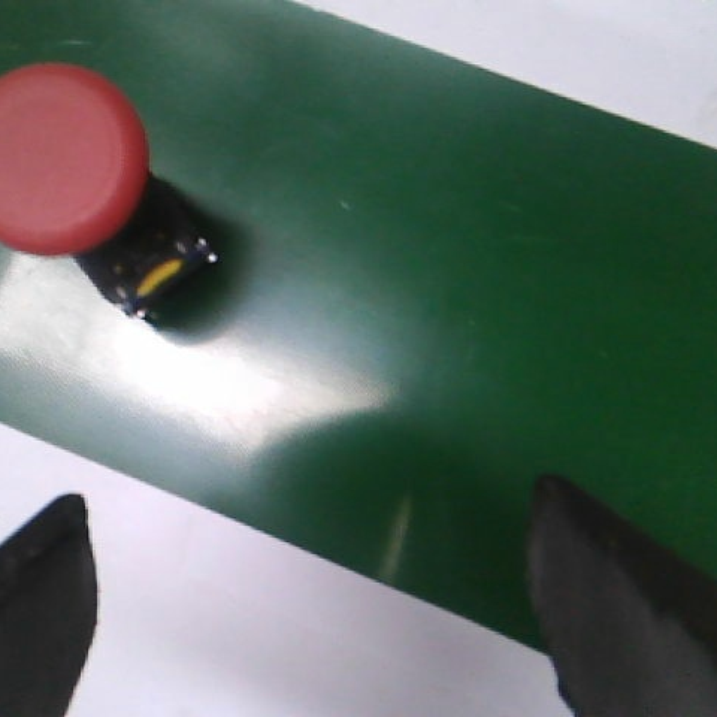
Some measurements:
[request] Is the red button seen at x=56, y=166 less than 4 inches from the gripper's fingertips? Answer in JSON.
[reply] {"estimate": true}
